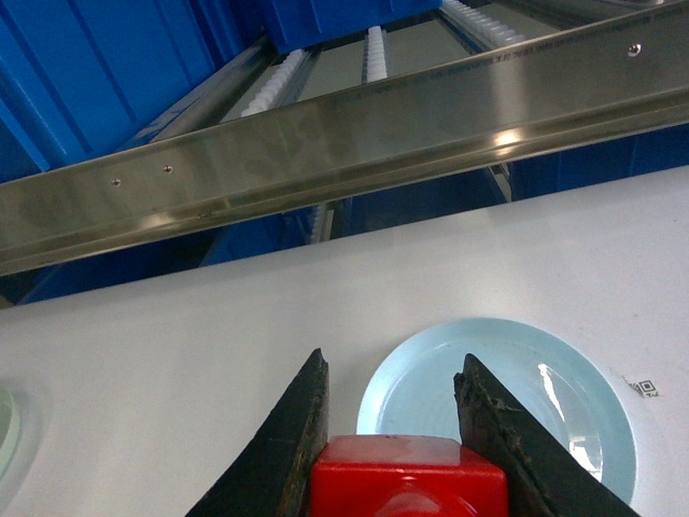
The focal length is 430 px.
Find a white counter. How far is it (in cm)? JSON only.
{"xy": [163, 357], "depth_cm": 45.4}
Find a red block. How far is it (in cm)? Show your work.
Location: (409, 478)
Edge pixels: (311, 476), (505, 476)
Size in pixels = 505 - 311 = 194 px
True size ≈ 3.3 cm
Distance from the camera = focal length × true size / size in pixels = 430 × 3.3 / 194 = 7.3 cm
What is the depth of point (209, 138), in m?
0.388
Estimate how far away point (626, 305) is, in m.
0.362
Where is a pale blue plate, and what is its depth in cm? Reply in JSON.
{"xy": [530, 372], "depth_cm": 33.6}
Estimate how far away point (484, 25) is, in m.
0.554
